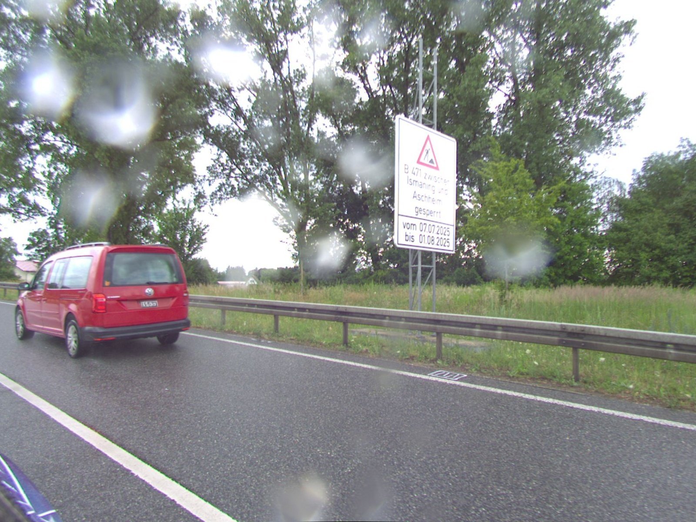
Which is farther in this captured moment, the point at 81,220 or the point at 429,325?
the point at 81,220

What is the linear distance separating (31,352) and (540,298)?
1308cm

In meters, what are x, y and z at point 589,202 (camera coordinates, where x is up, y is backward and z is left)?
(3.86, -28.88, -16.25)

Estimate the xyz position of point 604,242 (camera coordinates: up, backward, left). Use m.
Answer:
(1.26, -29.18, -17.46)

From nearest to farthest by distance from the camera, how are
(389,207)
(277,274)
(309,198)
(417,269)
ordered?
(309,198) → (417,269) → (389,207) → (277,274)

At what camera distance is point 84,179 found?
125 feet

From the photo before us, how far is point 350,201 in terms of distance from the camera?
42.1 metres

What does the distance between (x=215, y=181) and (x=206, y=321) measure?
4300cm

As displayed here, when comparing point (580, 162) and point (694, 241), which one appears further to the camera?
point (580, 162)

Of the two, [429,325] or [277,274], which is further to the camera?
[277,274]

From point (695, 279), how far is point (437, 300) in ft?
75.8

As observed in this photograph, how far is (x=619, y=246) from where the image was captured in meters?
29.2

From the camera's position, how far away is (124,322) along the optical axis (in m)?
5.84

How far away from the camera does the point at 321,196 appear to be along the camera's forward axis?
846 inches

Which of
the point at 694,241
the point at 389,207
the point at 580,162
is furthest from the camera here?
the point at 389,207

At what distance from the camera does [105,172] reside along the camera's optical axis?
37135 millimetres

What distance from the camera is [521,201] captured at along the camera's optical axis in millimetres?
13950

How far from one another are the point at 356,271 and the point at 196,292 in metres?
35.0

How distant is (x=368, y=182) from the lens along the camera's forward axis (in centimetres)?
3855

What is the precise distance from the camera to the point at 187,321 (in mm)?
6150

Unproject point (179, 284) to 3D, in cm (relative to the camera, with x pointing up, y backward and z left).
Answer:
(-32, -613, 237)

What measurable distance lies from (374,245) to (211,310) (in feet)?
110

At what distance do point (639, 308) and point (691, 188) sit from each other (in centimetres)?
2417
